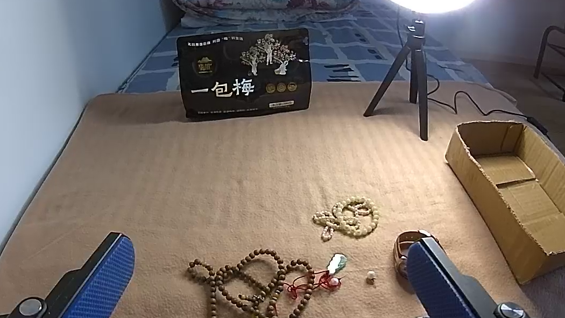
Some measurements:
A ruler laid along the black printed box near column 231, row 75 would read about 0.234 metres.
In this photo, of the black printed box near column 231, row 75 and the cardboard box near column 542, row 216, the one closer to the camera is the cardboard box.
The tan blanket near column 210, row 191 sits 0.448 metres from the camera.
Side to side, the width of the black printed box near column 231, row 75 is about 0.148 metres.
